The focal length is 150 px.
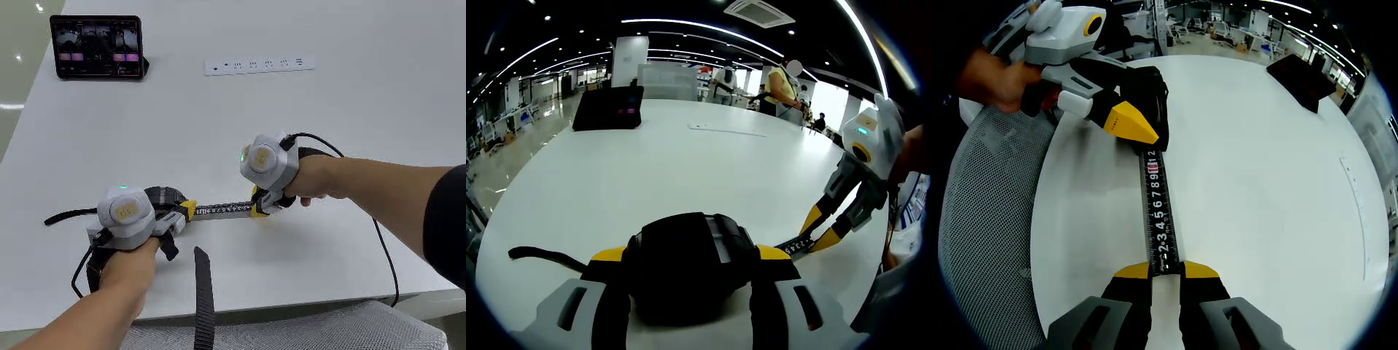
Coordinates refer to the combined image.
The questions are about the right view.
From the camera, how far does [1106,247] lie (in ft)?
0.430

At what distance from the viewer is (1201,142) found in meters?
0.179

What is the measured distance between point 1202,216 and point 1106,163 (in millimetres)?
123

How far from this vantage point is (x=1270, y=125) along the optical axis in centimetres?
19.6

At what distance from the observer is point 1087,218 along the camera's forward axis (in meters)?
0.144

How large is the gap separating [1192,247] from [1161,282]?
4.2cm

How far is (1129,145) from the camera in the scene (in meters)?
0.184

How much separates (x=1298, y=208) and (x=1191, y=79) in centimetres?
29.5

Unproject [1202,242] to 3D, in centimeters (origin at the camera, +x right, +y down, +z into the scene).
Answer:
(3.2, 5.1, 13.0)

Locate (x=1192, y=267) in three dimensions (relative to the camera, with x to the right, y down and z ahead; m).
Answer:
(0.018, 0.055, 0.093)

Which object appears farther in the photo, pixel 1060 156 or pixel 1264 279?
pixel 1060 156

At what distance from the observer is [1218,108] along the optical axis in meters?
0.210

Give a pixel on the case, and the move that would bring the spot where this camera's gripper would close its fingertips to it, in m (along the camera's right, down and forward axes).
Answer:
[1152,91], offset (-0.018, -0.153, 0.003)

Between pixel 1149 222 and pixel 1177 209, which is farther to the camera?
pixel 1177 209

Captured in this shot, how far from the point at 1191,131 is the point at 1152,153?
6.6 cm

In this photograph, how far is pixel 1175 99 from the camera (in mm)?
221

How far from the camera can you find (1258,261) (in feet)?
0.384

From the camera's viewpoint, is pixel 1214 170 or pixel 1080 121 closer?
pixel 1214 170
